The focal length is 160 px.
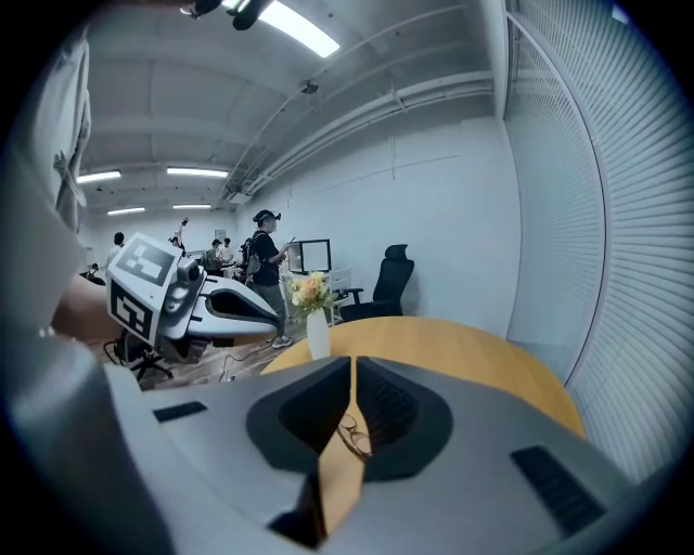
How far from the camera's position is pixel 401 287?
1543 mm

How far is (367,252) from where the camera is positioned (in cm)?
227.0

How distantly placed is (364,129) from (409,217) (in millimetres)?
1555

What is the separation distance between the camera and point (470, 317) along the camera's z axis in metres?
1.557

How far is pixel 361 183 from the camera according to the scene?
2.136 m

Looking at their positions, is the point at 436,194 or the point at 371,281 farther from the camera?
the point at 371,281

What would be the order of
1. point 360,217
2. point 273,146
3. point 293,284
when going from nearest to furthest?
point 293,284, point 360,217, point 273,146

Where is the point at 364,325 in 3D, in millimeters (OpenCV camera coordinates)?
(49, 247, 775)

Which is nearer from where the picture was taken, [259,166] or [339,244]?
[339,244]

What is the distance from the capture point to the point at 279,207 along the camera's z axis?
11.133 feet

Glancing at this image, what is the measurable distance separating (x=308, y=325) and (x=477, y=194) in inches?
74.62

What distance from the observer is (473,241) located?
1.436 meters

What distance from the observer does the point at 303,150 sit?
208.6cm

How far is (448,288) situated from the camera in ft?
5.547

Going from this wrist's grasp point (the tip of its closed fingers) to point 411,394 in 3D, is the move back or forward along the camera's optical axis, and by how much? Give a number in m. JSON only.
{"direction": "back", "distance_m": 0.039}

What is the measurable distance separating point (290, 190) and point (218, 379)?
134.80 inches

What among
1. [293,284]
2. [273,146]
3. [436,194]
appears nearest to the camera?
[293,284]

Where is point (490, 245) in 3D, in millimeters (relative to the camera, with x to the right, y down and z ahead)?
(1337, -294, 1322)

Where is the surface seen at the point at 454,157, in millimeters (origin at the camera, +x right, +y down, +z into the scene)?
(1091, -1286, 1384)

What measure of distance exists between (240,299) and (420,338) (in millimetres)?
661

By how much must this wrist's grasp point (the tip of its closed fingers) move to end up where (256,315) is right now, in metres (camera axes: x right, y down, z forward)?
(-0.117, -0.002, 0.078)

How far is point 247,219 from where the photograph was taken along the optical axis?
14.944 feet

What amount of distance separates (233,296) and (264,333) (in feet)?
0.217

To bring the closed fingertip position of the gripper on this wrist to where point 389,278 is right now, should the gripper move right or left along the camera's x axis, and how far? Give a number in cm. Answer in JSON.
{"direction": "right", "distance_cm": 38.6}

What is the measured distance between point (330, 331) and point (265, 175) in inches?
134.40

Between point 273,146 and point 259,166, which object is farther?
point 259,166

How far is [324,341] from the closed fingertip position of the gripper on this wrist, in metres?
0.446
